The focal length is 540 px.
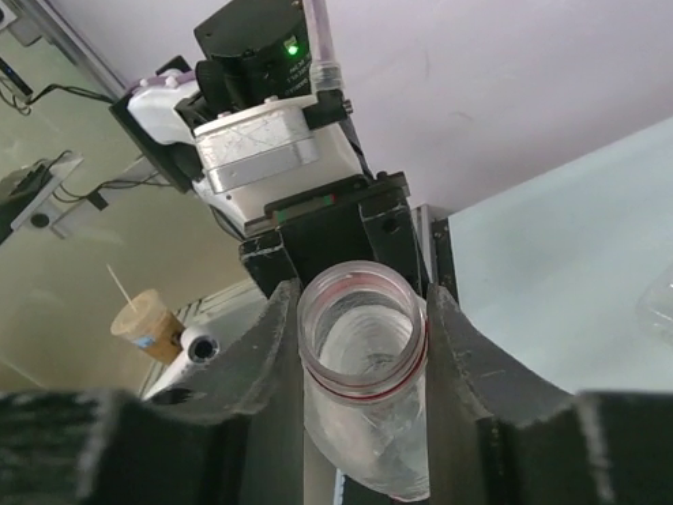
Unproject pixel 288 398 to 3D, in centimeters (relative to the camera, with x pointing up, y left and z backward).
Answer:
(-2.8, 0.9, -10.3)

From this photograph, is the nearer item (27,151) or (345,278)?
(345,278)

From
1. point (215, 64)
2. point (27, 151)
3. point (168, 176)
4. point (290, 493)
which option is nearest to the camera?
point (290, 493)

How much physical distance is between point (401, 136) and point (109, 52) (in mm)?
443

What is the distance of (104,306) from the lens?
1.089m

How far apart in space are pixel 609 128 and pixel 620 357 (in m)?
0.420

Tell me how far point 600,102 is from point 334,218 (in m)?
0.663

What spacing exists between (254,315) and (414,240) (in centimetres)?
73.1

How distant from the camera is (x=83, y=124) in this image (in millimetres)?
828

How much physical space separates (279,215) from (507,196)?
61.0cm

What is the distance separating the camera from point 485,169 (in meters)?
0.836

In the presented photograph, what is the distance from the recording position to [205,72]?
0.917 ft

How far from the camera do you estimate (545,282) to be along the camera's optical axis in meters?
0.620

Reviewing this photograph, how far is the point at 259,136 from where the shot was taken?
0.646 feet

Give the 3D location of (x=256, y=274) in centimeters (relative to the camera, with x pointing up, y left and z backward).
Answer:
(-1.0, 3.6, -24.6)

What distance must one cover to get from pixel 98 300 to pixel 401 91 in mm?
718

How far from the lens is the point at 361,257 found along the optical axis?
10.44 inches

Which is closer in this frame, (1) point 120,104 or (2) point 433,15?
(1) point 120,104

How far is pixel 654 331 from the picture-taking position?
1.614ft

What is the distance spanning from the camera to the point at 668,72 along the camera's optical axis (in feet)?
2.317

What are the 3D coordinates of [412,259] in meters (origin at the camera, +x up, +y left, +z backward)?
(-0.003, -0.036, -0.248)

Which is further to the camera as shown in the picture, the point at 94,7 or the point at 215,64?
the point at 94,7

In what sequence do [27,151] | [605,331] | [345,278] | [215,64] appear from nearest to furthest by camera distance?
1. [345,278]
2. [215,64]
3. [605,331]
4. [27,151]
